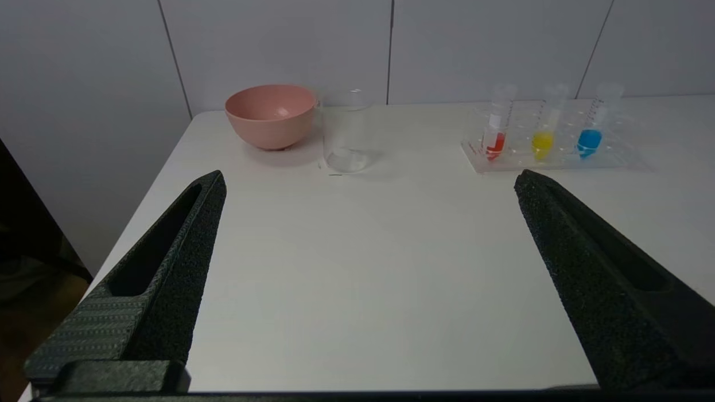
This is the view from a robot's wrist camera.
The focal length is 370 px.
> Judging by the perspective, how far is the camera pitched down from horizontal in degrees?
41
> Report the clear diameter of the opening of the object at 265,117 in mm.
137
